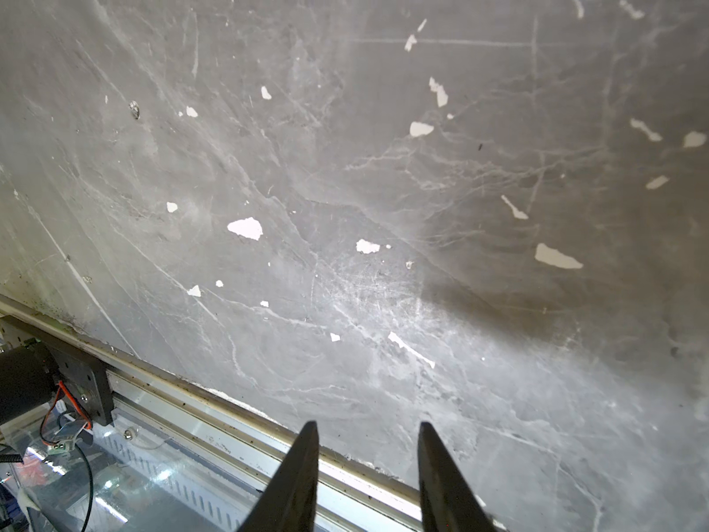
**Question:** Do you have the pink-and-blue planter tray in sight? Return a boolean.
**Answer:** false

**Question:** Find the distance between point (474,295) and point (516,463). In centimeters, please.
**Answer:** approximately 8.2 cm

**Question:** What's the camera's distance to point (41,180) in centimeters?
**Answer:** approximately 26.5 cm

